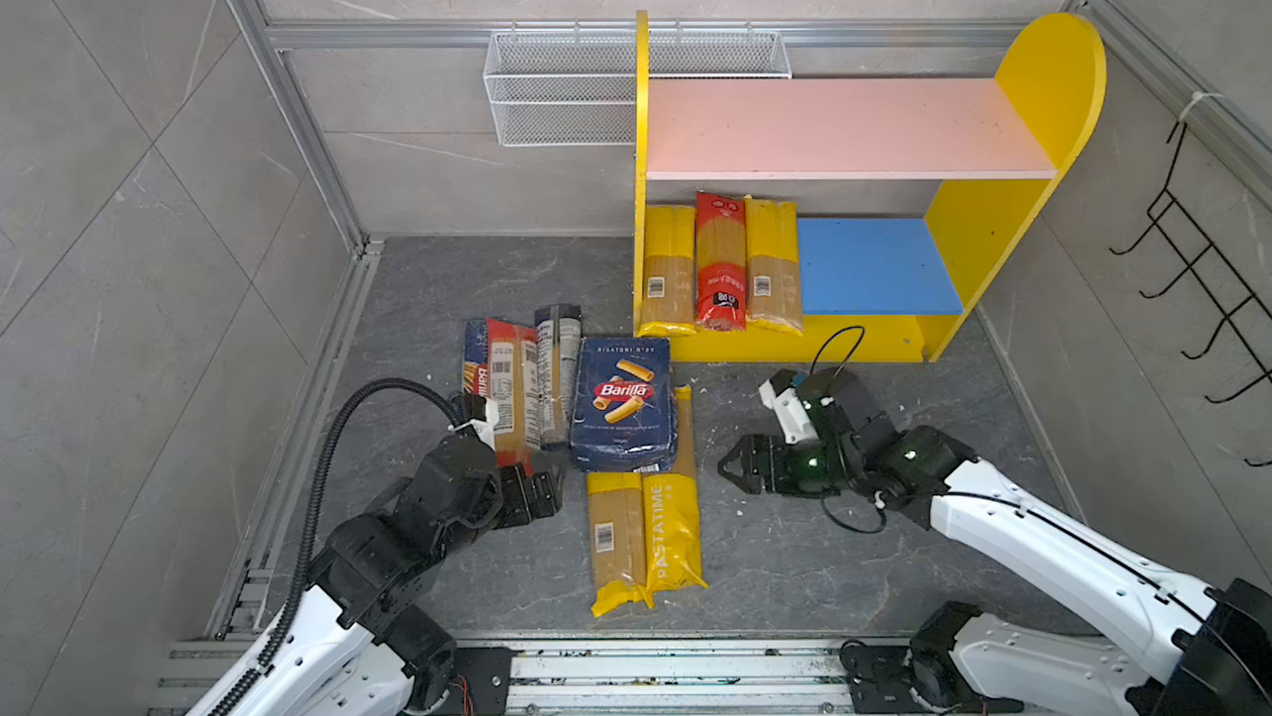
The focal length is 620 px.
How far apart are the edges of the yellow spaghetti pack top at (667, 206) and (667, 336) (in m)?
0.248
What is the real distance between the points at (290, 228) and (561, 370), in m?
0.505
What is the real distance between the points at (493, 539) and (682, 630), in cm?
27.9
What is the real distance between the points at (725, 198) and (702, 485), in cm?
46.7
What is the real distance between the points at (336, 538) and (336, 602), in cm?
5.1
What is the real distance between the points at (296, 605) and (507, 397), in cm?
47.0
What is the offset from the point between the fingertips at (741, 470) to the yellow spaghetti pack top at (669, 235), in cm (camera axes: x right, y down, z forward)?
-7.8, -31.9, 19.9
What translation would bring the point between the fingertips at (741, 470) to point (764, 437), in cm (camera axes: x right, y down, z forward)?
1.1, -6.3, -8.5
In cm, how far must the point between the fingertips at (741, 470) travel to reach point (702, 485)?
12.9
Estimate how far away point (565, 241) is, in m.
1.223
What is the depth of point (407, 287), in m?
1.156
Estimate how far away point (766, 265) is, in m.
0.958
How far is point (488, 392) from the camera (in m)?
0.954
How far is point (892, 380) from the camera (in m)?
1.024
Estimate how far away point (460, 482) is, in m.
0.551
